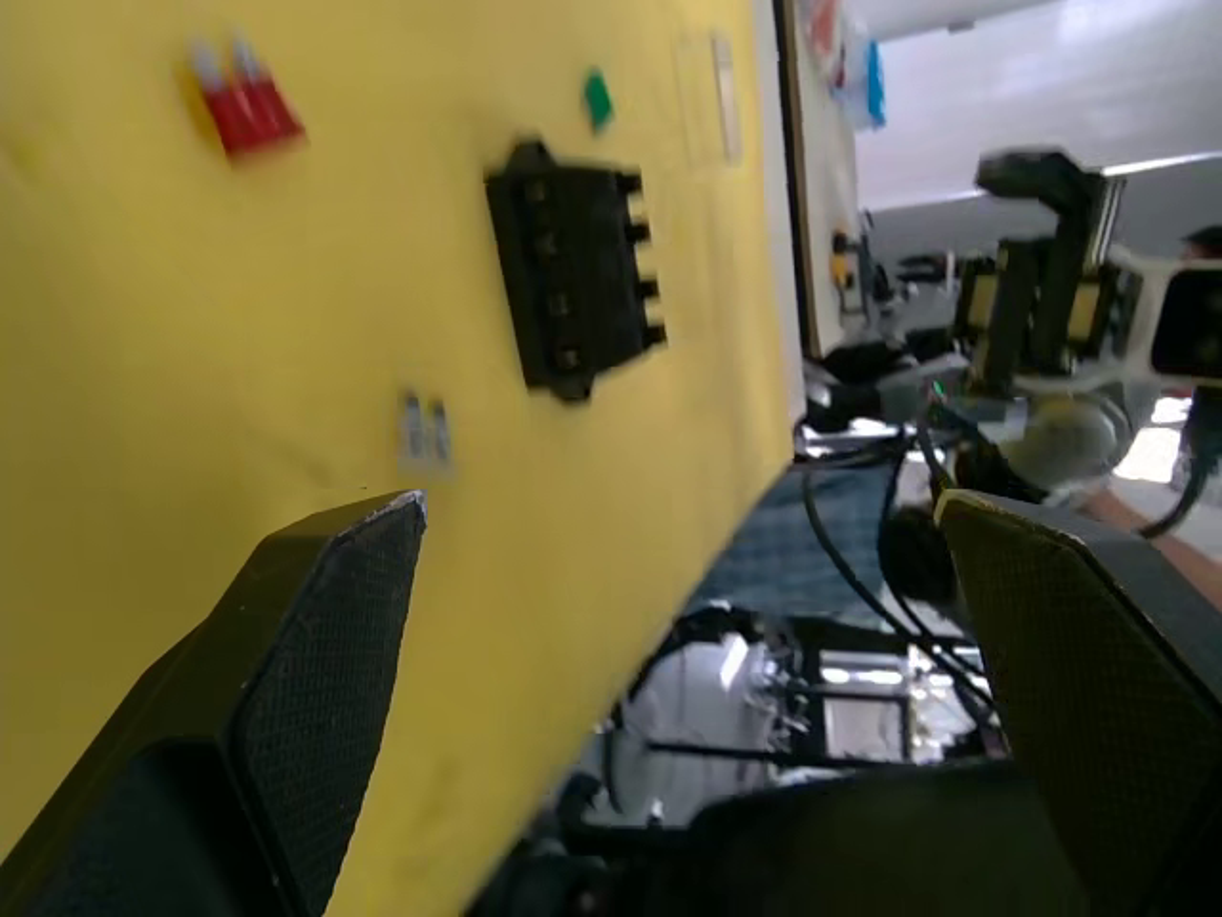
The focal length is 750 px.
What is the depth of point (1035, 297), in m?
0.269
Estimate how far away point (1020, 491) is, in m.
0.406
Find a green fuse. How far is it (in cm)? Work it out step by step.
Pixel: (596, 94)
Edges: (590, 72), (605, 125)
Span in the image = √((605 − 590)² + (125 − 72)²) = 55 px
True span ≈ 1.9 cm
Depth = focal length × true span ÷ span in the image = 750 × 1.9 ÷ 55 = 25.9 cm
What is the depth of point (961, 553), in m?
0.099
